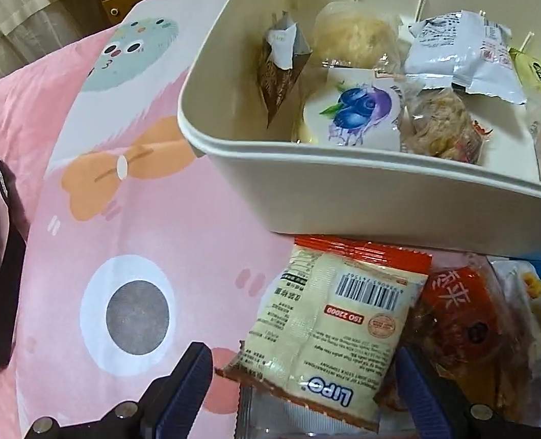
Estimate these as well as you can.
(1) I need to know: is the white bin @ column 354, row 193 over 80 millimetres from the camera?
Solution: Yes
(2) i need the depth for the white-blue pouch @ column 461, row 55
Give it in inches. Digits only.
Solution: 6.3
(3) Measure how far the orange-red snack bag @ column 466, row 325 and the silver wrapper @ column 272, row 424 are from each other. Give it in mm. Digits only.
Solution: 93
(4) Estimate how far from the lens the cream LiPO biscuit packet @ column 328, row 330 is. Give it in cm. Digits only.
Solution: 11.7
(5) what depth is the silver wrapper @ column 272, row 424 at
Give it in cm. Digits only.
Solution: 11.4
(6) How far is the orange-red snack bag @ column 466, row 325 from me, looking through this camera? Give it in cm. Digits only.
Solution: 10.4
